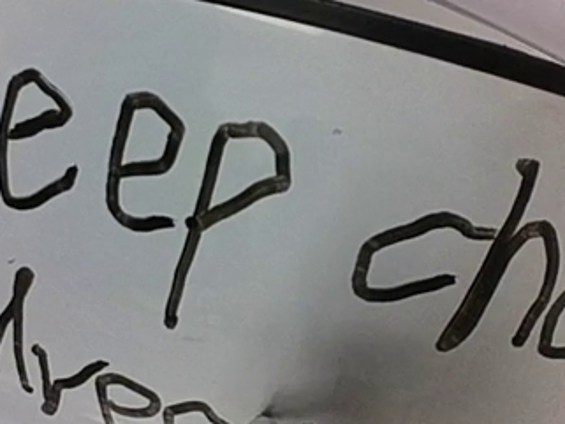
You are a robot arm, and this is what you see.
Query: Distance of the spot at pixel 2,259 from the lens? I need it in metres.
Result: 0.145 metres
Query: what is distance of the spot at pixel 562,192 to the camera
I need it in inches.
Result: 4.5 inches
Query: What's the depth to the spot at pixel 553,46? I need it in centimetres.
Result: 51.8 centimetres
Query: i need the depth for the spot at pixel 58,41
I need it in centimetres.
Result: 12.1 centimetres
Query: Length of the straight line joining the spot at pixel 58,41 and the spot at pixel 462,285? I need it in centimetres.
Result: 10.1 centimetres
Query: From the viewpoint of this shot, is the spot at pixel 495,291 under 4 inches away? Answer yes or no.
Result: No
